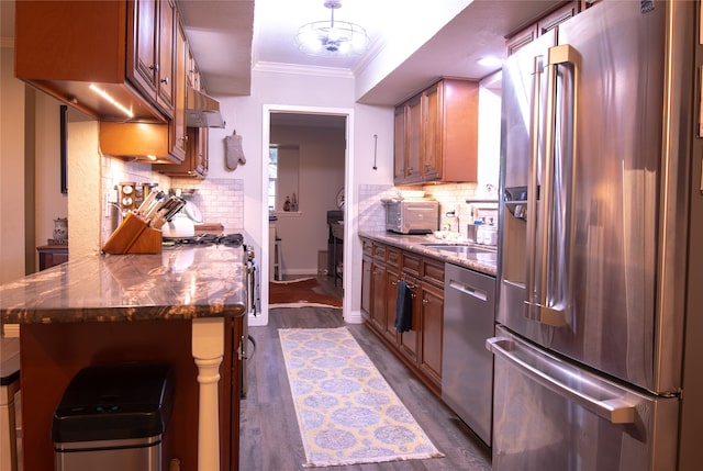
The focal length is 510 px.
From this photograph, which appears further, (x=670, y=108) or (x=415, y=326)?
(x=415, y=326)

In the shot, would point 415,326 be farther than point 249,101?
No

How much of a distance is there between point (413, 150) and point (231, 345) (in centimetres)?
308

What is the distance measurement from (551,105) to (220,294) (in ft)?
4.02

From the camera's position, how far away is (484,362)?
2.38m

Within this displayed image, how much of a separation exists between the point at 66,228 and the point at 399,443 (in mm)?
2824

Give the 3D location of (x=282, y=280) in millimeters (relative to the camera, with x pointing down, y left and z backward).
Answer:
(697, 1063, -7832)

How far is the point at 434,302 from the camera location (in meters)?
3.09

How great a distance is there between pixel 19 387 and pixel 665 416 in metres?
1.81

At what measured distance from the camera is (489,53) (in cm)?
330

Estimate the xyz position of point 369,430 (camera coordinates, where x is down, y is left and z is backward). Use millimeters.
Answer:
(1027, -95, -2656)

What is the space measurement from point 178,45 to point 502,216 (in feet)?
6.35

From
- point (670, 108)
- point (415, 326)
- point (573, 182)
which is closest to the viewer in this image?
point (670, 108)

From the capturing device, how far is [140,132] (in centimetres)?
247

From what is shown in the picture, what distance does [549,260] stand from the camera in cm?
170

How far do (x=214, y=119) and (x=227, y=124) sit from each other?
4.44 ft

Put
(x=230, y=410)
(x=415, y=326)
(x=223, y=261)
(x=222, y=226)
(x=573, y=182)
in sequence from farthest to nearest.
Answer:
(x=222, y=226), (x=415, y=326), (x=223, y=261), (x=230, y=410), (x=573, y=182)

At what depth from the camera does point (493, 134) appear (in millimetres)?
3877

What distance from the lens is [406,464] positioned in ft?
7.59

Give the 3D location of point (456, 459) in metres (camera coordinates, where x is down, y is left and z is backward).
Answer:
(1.05, -0.49, -2.38)

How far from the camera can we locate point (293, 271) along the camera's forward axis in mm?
8531

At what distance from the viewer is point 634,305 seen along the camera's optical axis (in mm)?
1400

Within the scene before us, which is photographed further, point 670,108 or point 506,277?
point 506,277
